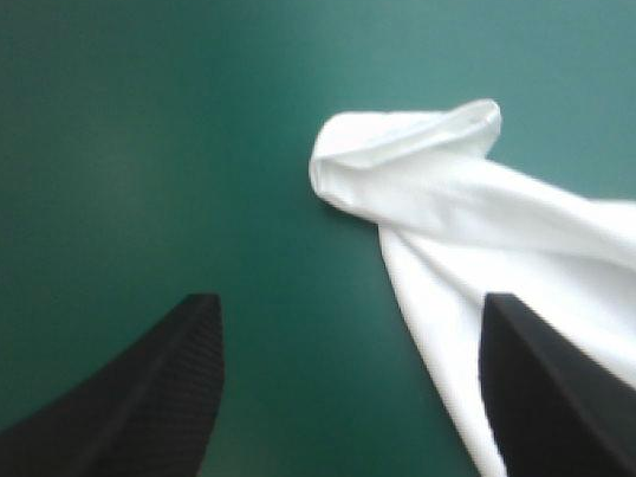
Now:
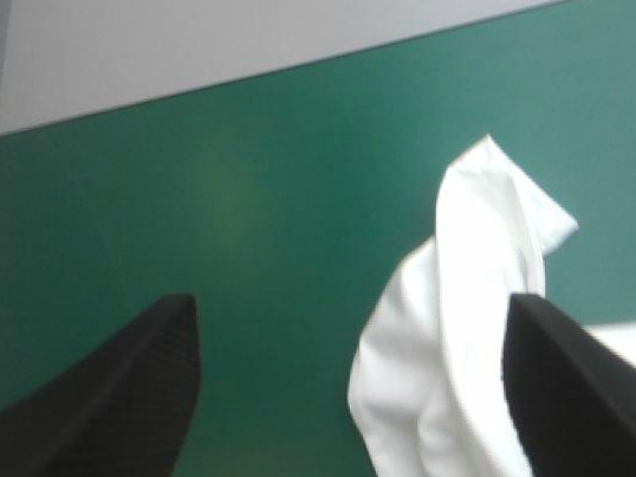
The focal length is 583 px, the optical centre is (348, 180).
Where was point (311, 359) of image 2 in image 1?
[155, 265]
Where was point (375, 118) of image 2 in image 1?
out of view
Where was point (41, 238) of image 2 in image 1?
out of view
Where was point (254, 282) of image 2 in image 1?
[83, 188]
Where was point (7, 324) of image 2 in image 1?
out of view
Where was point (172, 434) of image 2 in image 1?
on the gripper
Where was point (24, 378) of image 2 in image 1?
out of view
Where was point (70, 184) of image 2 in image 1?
out of view
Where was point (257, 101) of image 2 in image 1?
out of view
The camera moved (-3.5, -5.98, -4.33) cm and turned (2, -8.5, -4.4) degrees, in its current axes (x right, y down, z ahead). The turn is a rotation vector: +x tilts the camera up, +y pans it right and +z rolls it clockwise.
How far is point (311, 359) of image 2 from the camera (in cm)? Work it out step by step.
In image 1: (155, 265)
Lens distortion: small
Without the rotation = (155, 265) rotated by (-2, 8.5, 4.4) degrees = (240, 271)
Shift in y = 271 - 359 = -88 px
Pixels from centre = 271 - 180 = 91 px
Depth = (focal length * move down - pixels from centre * move ahead) / shift = (583 * (-5.98) - 91 * (-4.33)) / (-88) = (-3486.34 - (-394.03)) / (-88) = -3092.31 / (-88) = 35.1 cm
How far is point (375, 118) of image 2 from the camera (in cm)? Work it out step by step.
In image 1: out of view, so can't triangulate
Depth ~ 40.1 cm
